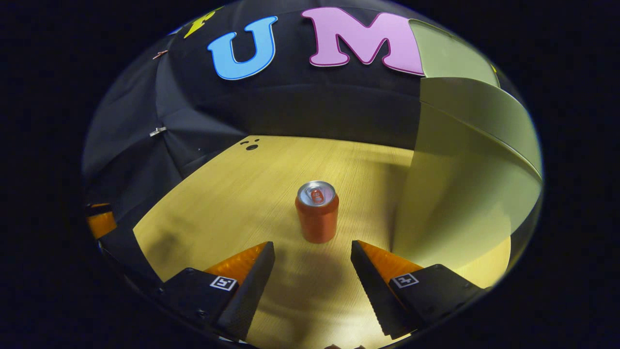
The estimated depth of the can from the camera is 20.6 cm.
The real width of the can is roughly 5.5 cm.
